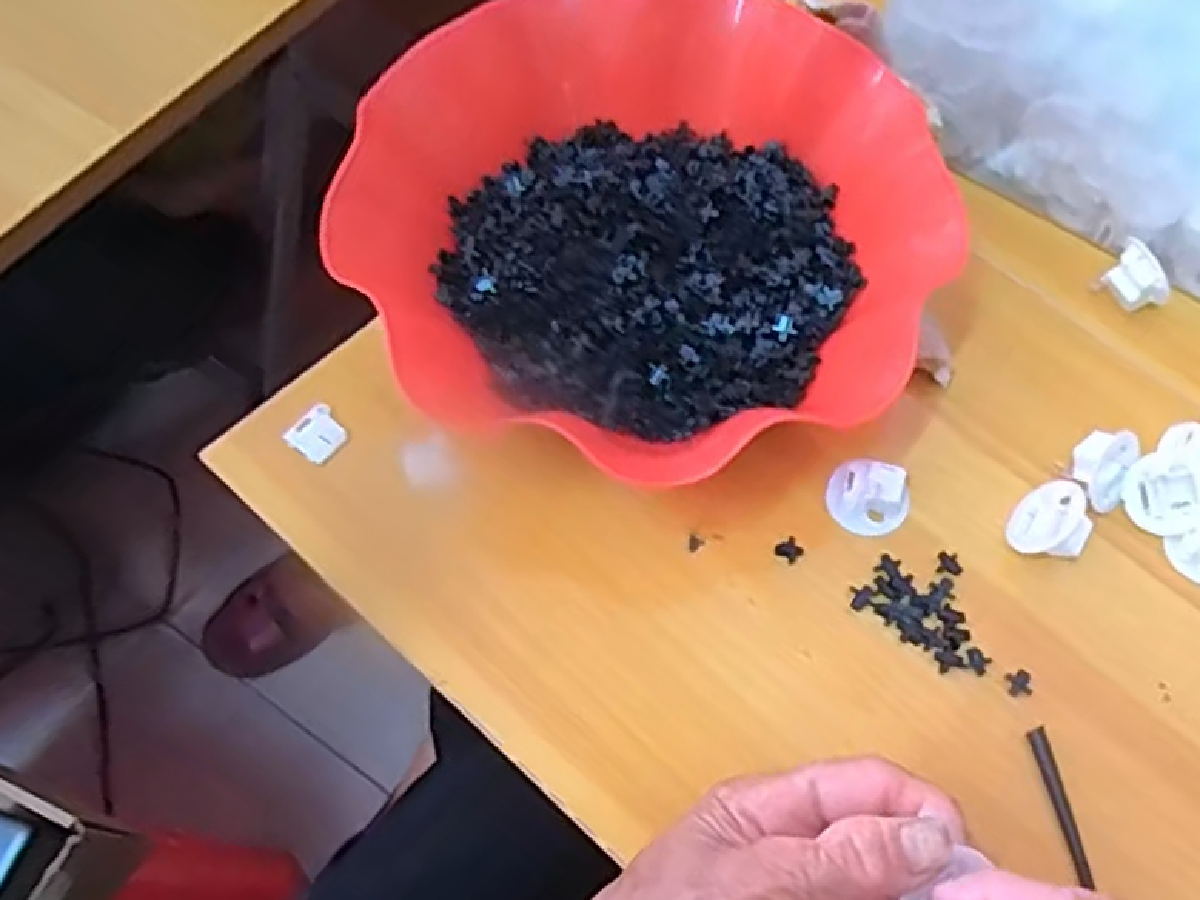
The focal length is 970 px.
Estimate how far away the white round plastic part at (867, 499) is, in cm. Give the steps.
Opposite edges: (824, 499), (910, 499)
Physical span ≈ 3.3 cm
Span in the image = 910 - 824 = 86 px
Distance from the camera = focal length × physical span / span in the image = 970 × 3.3 / 86 = 37.2 cm
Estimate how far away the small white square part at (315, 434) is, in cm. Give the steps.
Opposite edges: (287, 447), (329, 407)
Physical span ≈ 2.3 cm
Span in the image = √((329 - 287)² + (447 - 407)²) = 58 px
Distance from the camera = focal length × physical span / span in the image = 970 × 2.3 / 58 = 38.5 cm
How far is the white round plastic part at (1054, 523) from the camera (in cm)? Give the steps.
Opposite edges: (1005, 525), (1093, 524)
Physical span ≈ 3.4 cm
Span in the image = √((1093 - 1005)² + (525 - 524)²) = 88 px
Distance from the camera = focal length × physical span / span in the image = 970 × 3.4 / 88 = 37.5 cm
